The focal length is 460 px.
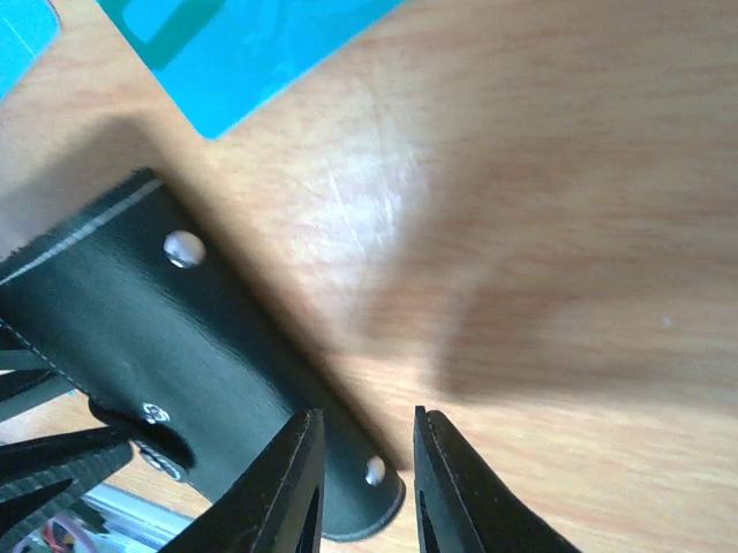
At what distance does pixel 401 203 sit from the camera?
7.2cm

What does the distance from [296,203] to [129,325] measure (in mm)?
52

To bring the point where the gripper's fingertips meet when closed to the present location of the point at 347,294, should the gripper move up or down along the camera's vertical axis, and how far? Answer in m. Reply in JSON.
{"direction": "up", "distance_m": 0.030}

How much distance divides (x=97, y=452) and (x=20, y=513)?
0.086 feet

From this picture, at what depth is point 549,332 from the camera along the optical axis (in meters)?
0.08

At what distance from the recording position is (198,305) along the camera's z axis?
94 mm

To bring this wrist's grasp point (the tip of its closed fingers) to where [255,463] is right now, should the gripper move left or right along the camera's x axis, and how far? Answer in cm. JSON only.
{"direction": "left", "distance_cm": 1.8}

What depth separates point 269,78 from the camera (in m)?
0.07

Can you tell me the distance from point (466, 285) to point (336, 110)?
1.40 inches

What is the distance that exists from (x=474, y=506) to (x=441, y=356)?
36 mm

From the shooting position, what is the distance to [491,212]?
6.7 centimetres

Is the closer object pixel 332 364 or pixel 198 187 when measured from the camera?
pixel 198 187

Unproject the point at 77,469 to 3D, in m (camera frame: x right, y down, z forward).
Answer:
(-0.078, 0.053, 0.121)

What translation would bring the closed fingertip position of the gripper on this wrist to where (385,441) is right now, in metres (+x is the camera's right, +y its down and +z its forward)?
(0.005, 0.012, 0.027)

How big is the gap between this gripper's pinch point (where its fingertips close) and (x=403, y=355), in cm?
1.8

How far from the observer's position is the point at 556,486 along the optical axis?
105 mm

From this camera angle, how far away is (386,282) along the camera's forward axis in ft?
0.28

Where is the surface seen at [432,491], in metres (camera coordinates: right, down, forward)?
(0.011, 0.037, 0.076)

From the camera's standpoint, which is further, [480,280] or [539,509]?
[539,509]

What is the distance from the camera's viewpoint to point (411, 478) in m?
0.13

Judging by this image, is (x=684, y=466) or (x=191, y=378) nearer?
(x=684, y=466)

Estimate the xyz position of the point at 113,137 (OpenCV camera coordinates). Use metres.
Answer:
(-0.049, -0.026, 0.088)

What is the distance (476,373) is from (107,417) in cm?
11.0

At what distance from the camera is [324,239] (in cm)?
8.3
